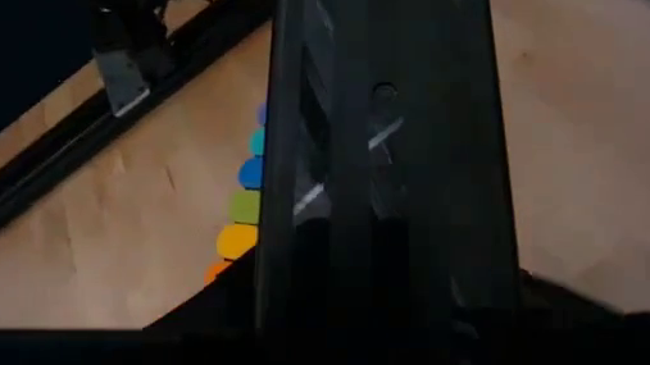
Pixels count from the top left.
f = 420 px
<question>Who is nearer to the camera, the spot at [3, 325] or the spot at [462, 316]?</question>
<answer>the spot at [462, 316]</answer>
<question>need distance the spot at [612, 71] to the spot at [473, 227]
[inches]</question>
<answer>approx. 13.1 in</answer>
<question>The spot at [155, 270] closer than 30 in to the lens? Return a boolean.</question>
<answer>true</answer>
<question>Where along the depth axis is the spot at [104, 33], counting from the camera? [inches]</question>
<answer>approx. 16.2 in</answer>
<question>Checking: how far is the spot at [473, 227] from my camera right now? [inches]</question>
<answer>approx. 2.6 in</answer>
